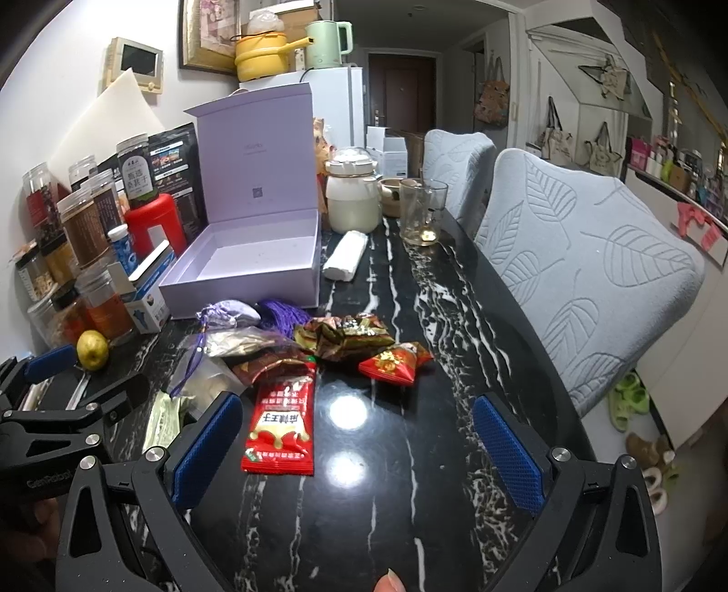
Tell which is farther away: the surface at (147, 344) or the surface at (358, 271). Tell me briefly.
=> That would be the surface at (358, 271).
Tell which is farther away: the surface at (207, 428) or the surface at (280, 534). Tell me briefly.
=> That would be the surface at (280, 534).
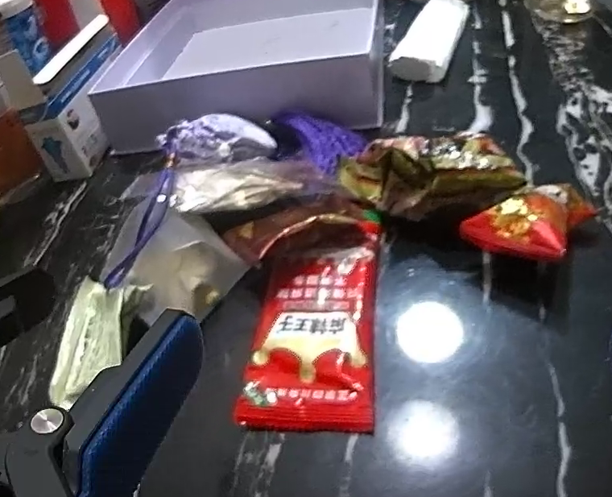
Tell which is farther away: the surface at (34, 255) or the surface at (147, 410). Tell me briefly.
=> That would be the surface at (34, 255).
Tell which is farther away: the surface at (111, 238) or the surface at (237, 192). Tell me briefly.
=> That would be the surface at (111, 238).
